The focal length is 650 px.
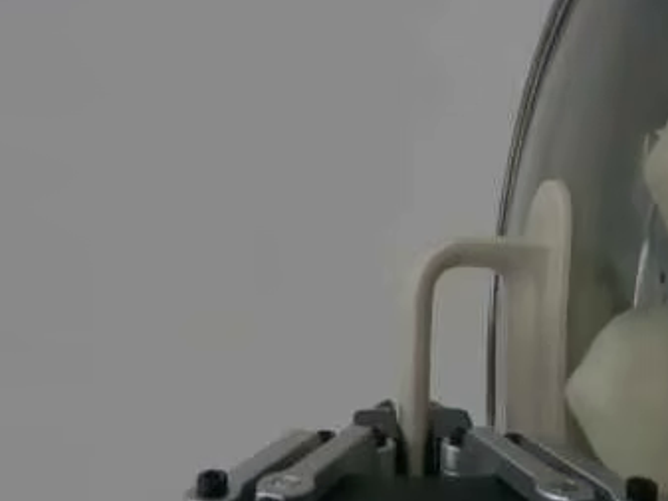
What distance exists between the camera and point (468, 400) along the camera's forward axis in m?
0.534

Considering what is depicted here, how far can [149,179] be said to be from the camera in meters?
0.544

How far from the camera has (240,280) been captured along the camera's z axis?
53.9cm

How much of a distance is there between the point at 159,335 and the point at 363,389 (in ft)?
0.560

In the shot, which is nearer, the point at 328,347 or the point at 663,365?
the point at 663,365

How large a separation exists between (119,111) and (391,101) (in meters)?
0.223

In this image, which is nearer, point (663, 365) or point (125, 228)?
point (663, 365)

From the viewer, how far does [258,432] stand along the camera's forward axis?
533 millimetres

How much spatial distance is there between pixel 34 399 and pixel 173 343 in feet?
0.384

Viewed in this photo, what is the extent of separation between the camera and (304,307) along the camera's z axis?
537 millimetres

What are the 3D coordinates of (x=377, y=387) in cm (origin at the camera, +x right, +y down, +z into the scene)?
(3.6, 11.2, 53.3)

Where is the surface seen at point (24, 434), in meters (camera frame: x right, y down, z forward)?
(-0.245, 0.146, 0.534)

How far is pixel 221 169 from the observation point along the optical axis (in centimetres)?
54.4

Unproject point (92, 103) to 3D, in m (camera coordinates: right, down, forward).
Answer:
(-0.196, -0.119, 0.547)

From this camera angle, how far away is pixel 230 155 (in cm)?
54.5

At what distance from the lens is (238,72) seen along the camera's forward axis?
0.547 m

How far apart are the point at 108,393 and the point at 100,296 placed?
3.07 inches

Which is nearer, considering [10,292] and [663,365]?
[663,365]

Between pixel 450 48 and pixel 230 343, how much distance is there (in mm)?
306

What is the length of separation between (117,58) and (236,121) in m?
0.110

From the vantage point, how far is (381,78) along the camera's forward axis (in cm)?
54.5
